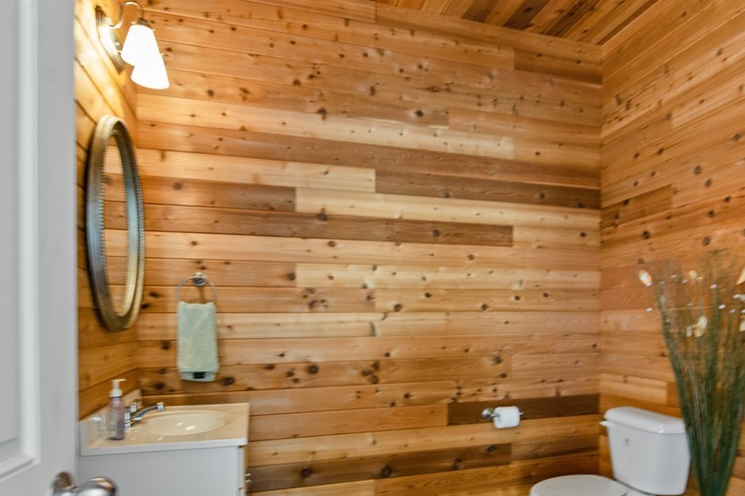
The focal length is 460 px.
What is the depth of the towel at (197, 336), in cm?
209.7
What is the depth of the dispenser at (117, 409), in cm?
151.5
